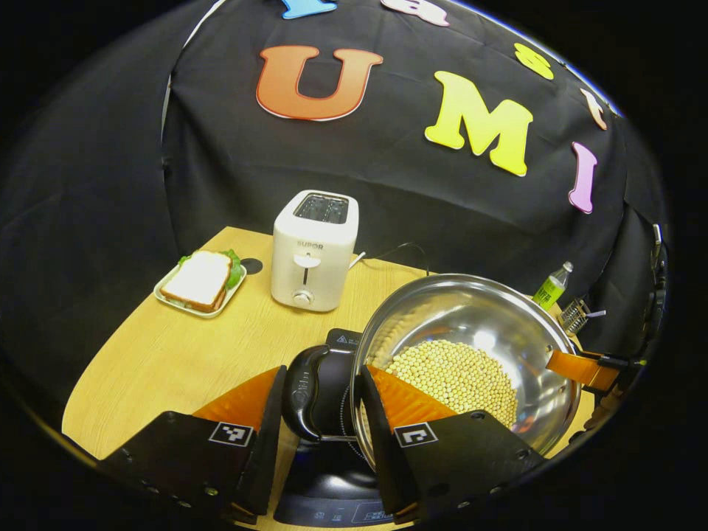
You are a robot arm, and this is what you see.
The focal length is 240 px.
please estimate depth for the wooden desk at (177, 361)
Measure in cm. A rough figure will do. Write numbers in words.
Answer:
Twenty-one centimetres
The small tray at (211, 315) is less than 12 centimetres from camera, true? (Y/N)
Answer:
N
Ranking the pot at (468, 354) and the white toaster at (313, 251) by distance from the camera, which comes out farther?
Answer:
The white toaster
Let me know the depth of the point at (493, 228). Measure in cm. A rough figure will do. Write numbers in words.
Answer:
Fifty-nine centimetres
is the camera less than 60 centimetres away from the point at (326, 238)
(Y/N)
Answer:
Y
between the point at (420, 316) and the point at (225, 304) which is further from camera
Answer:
The point at (225, 304)
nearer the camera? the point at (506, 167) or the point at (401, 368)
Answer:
The point at (401, 368)
